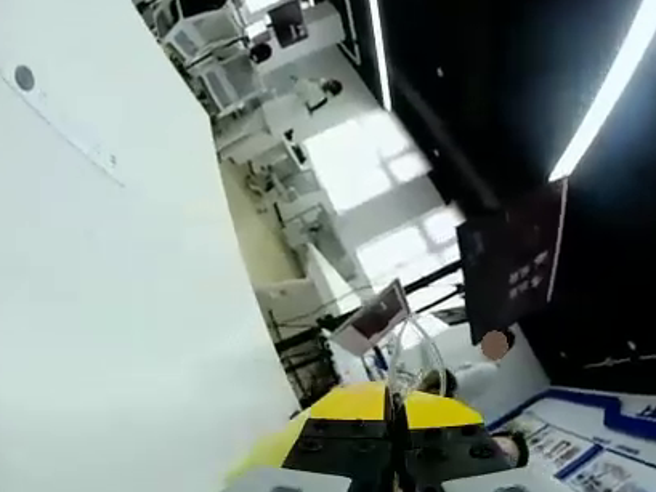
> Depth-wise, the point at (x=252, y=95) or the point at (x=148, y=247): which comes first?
The point at (x=148, y=247)
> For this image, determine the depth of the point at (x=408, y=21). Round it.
3.3 meters
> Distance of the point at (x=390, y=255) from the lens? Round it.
4.8 meters
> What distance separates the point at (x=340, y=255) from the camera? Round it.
4.9 meters
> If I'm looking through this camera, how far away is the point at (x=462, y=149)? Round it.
3.8 meters
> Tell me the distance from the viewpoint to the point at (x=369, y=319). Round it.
0.9 meters
